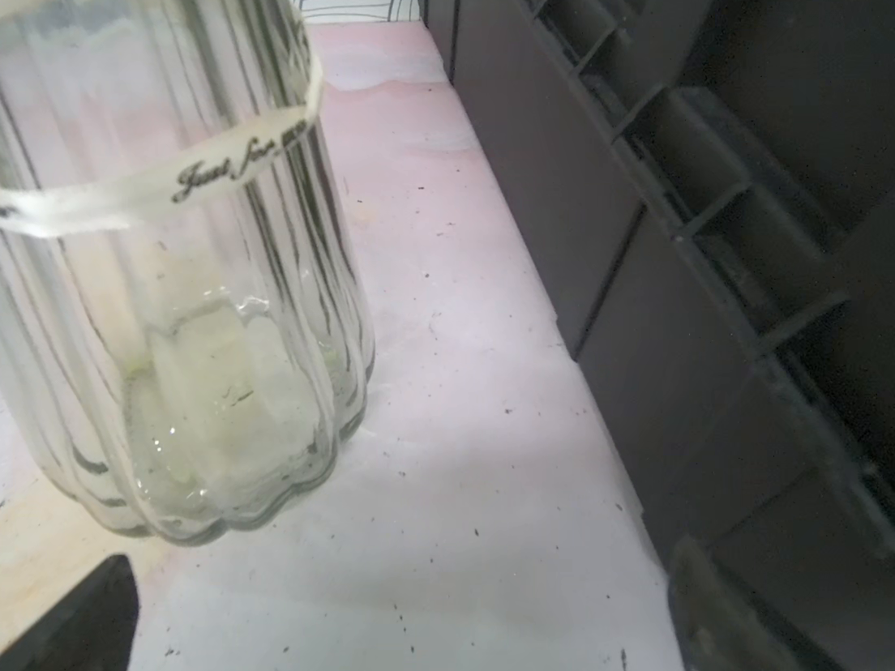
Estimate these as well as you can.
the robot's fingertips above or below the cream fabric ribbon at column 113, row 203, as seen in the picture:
below
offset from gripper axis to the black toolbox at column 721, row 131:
right by 6.4 cm, then up by 6.2 cm
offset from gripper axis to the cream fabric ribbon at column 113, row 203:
left by 4.4 cm, then up by 5.9 cm
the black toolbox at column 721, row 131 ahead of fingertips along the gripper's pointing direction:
4.7 cm
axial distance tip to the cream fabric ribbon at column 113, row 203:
1.5 cm
